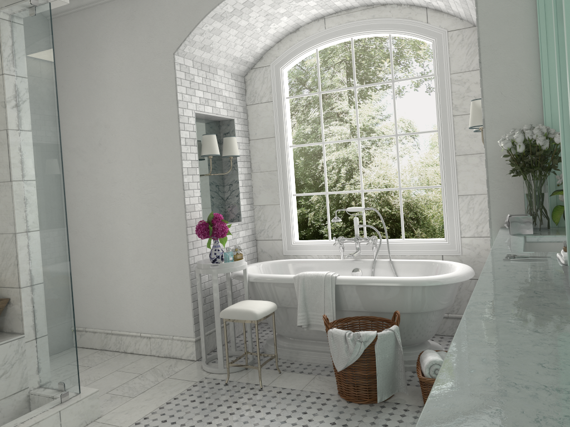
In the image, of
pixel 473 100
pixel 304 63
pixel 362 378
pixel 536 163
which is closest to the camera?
pixel 536 163

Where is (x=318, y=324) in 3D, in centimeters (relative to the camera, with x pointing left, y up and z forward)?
(-26, -105, 394)

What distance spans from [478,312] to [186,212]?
3370mm

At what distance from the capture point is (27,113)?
10.3 feet

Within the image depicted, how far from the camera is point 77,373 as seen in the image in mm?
3356

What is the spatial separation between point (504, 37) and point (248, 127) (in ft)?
9.57

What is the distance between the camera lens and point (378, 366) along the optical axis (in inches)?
127

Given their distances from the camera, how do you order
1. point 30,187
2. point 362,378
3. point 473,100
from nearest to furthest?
point 30,187, point 362,378, point 473,100

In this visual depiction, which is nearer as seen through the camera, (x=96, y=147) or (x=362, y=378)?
(x=362, y=378)

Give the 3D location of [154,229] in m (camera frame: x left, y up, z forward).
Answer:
(1.21, -0.34, 4.56)

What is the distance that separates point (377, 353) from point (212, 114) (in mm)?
2764

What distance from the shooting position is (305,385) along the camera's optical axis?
371 centimetres

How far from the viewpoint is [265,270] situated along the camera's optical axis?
4904 mm

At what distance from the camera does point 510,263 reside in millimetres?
2002

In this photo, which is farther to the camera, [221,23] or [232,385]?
[221,23]

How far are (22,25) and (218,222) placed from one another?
2.07 meters

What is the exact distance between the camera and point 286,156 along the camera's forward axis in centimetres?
527

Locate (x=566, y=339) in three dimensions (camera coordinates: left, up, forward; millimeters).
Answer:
(-615, -322, 1078)

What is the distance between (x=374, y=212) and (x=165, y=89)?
256 inches

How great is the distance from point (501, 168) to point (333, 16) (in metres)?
2.54

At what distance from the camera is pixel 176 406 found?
3503mm

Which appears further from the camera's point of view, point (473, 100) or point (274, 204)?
point (274, 204)

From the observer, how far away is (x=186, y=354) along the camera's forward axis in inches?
176
